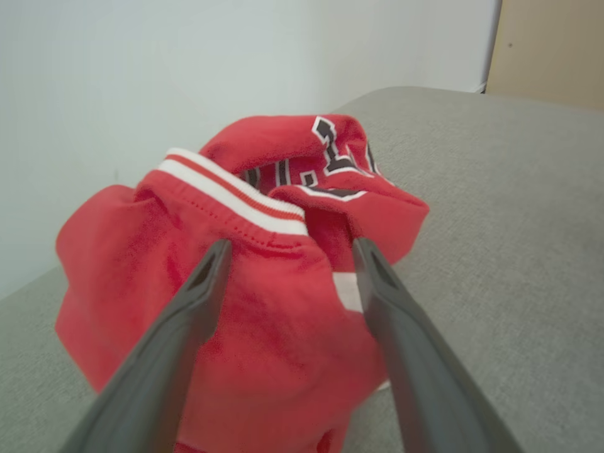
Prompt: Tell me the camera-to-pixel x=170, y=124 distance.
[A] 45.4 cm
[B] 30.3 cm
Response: A

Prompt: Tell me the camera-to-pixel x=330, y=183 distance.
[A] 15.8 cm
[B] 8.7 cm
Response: A

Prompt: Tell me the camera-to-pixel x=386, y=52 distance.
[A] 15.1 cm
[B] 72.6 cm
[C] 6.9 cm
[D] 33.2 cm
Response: B

